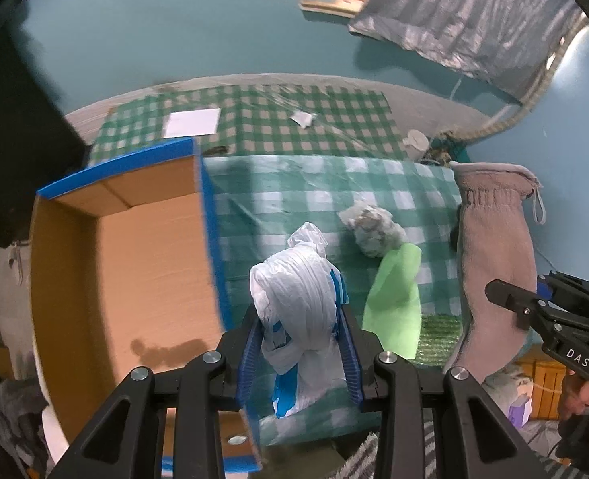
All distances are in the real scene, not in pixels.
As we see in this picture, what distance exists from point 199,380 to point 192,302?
0.227 meters

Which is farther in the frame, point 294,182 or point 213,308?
point 294,182

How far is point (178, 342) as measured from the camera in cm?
25.3

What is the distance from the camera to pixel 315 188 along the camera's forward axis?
33.1 cm

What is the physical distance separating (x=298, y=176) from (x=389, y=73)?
79.8 centimetres

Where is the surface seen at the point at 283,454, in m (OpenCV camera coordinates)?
(-0.016, 0.274, 0.227)

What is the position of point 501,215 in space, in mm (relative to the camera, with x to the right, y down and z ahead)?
(143, -18, 126)

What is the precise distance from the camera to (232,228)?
30.1 centimetres

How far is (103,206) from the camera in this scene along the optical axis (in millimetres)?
255

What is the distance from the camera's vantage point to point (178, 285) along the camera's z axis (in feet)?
0.891

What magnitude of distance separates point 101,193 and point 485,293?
401 millimetres

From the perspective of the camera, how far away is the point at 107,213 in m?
0.275

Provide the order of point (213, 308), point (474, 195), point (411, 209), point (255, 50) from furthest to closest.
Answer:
point (255, 50), point (411, 209), point (213, 308), point (474, 195)

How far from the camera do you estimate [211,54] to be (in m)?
0.629

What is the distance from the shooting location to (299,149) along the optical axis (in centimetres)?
73.9

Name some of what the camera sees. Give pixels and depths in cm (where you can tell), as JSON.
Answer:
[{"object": "open cardboard box", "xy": [138, 265], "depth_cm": 27.0}, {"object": "light green sheet", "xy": [396, 297], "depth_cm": 27.4}, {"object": "crumpled grey-white bag", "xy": [374, 233], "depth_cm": 27.9}, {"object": "blue wall", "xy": [215, 249]}, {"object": "knotted white plastic bag", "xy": [295, 293], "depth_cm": 9.5}, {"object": "green checked desk", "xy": [299, 193], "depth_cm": 32.6}]

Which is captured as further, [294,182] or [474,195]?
[294,182]

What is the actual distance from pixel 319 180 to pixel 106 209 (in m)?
0.304
